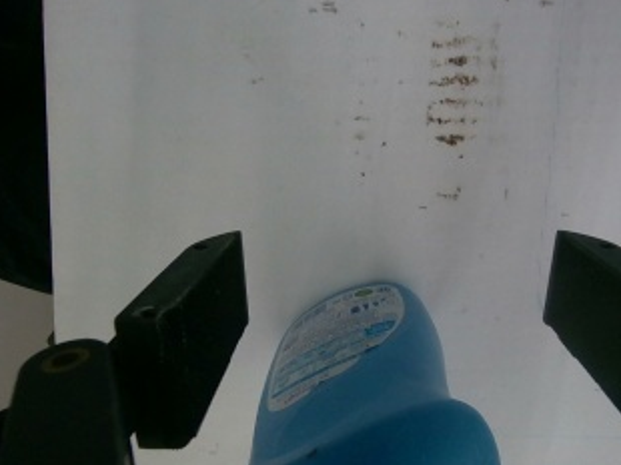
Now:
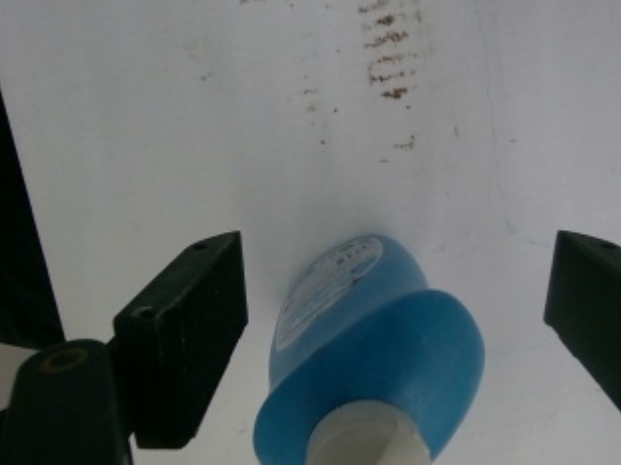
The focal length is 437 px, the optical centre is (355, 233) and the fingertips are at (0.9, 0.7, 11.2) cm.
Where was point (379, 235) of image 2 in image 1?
[400, 285]
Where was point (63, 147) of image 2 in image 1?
[93, 122]
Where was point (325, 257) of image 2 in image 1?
[339, 296]
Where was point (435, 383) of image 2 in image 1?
out of view
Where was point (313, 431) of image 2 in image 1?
out of view
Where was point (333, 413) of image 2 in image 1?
out of view
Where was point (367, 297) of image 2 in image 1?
[379, 383]
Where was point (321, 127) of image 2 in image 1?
[364, 158]
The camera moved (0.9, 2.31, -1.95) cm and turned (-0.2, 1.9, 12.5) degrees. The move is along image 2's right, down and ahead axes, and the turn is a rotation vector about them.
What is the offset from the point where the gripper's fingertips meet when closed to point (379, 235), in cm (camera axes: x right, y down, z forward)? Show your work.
In image 1: (400, 285)
Lens distortion: small
Without the rotation = (400, 285) rotated by (0.2, -1.9, -12.5) degrees = (395, 274)
Disparity in y = 274 - 235 = 39 px
Pixels from centre = 274 - 233 = 41 px
Depth = (focal length * move down - pixels from centre * move ahead) / disparity = (437 * 2.31 - 41 * (-1.95)) / 39 = (1009.47 - (-79.95)) / 39 = 1089.42 / 39 = 27.9 cm
Right of the camera = (x - centre x) * depth / focal length = (379 - 355) * 27.9 / 437 = 1.5 cm
Down from the camera = (y - centre y) * depth / focal length = (235 - 233) * 27.9 / 437 = 0.1 cm
Offset = (right, down, depth) - fingertips = (1.5, 0.1, 27.9) - (0.9, 0.7, 11.2) = (0.6, -0.6, 16.7) cm
Between the fingers? no
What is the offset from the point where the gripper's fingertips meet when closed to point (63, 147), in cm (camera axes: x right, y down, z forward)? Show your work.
In image 1: (93, 122)
Lens distortion: small
Without the rotation = (93, 122) rotated by (0.2, -1.9, -12.5) degrees = (54, 180)
Disparity in y = 180 - 147 = 33 px
Pixels from centre = 180 - 233 = -53 px
Depth = (focal length * move down - pixels from centre * move ahead) / disparity = (437 * 2.31 - (-53) * (-1.95)) / 33 = (1009.47 - 103.35) / 33 = 906.12 / 33 = 27.5 cm
Right of the camera ≈ -18.6 cm
Down from the camera ≈ -5.5 cm
Offset = (right, down, depth) - fingertips = (-18.6, -5.5, 27.5) - (0.9, 0.7, 11.2) = (-19.5, -6.2, 16.3) cm
Between the fingers? no
